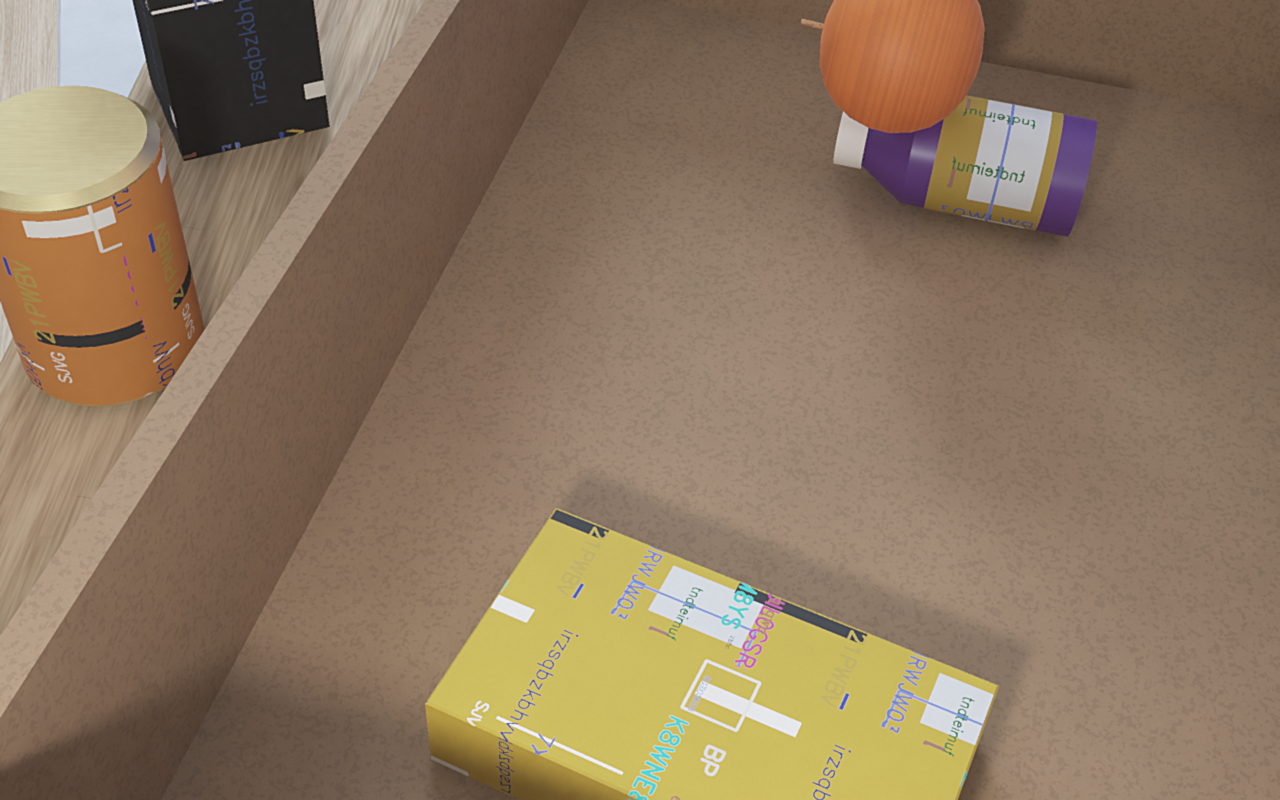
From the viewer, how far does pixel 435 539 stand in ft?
1.927

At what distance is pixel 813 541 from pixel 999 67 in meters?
0.341

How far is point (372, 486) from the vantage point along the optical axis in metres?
0.604

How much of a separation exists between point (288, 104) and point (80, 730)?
0.382m

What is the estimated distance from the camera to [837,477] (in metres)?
0.617

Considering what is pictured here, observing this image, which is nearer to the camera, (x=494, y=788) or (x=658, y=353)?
(x=494, y=788)

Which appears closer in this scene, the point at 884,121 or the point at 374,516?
the point at 374,516

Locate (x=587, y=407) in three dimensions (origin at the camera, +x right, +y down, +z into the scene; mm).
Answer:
(-22, 3, 637)

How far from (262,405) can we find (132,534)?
85 mm

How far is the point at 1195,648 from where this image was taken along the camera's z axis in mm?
568

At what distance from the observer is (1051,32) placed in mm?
796

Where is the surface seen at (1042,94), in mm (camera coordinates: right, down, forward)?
(208, -158, 801)

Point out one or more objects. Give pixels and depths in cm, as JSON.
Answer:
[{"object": "bottle", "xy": [982, 163], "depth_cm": 69.1}]

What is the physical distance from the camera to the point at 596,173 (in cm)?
74.1

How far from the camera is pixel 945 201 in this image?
2.321 ft

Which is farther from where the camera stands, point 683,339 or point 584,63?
point 584,63

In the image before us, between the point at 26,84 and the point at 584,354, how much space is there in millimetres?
1906

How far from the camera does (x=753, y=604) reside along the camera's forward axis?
528mm
